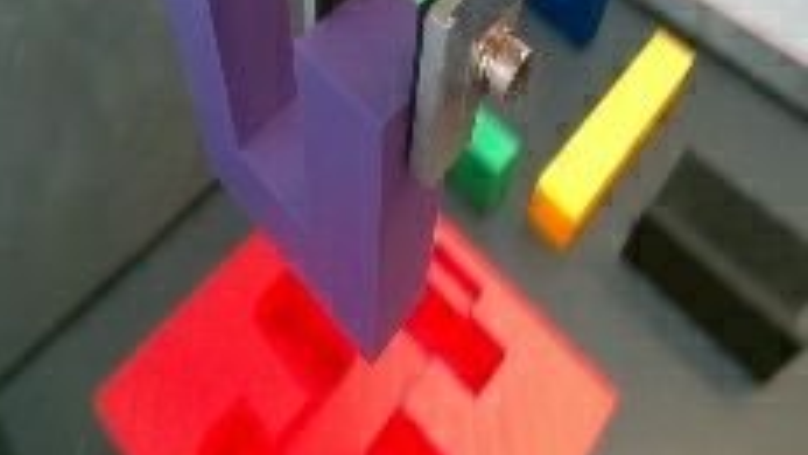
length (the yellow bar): 7.9 in
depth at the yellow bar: 17.1 in
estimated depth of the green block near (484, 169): 17.2 in
